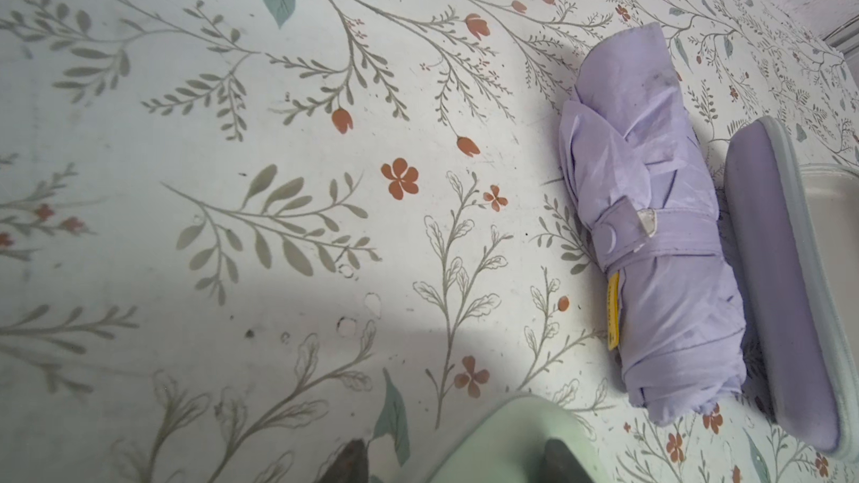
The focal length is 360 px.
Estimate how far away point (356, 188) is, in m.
0.133
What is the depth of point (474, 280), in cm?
14.4
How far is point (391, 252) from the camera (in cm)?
13.2
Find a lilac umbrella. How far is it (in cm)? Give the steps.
Position in the image: (639, 181)
Edges: (594, 242), (717, 206)
Size in the image = √((717 − 594)² + (242 − 206)²) = 128 px
Real size ≈ 5.5 cm
Distance = focal length × real size / size in the image = 360 × 5.5 / 128 = 15.5 cm
